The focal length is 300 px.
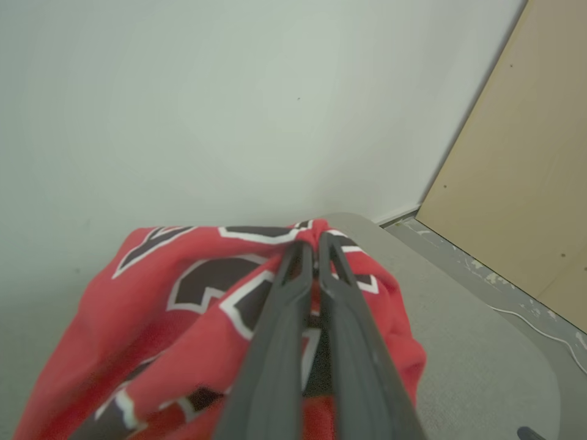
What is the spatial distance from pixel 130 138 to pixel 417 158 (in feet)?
3.392

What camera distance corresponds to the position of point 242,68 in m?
0.511

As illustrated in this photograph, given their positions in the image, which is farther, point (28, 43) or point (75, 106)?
point (75, 106)

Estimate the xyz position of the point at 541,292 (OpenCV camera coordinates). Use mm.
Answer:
(886, 258, 981)

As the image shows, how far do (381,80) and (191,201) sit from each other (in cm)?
57.8

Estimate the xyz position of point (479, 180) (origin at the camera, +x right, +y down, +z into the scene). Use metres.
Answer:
(0.751, -0.161, 1.150)

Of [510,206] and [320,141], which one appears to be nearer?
[320,141]

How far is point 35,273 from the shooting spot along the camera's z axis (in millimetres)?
449

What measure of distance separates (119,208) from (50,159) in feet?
0.398

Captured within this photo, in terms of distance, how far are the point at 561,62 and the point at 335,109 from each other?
75.4 cm

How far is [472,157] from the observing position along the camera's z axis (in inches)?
45.94

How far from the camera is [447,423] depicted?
31.2 centimetres

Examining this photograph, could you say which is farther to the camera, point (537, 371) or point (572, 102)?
point (572, 102)

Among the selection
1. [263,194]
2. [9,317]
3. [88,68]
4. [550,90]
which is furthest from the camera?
[550,90]

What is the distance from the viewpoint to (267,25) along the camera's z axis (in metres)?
0.499

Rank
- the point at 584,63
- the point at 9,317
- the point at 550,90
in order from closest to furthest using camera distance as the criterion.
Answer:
1. the point at 9,317
2. the point at 584,63
3. the point at 550,90

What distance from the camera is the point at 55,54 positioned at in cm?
34.3

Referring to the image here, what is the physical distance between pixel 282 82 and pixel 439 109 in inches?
30.06

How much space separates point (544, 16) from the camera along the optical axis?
0.848 meters

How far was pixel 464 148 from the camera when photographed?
47.08 inches

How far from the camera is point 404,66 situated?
0.800 m

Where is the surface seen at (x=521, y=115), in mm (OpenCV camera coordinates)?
(783, -362, 967)

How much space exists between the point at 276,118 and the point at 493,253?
1016mm
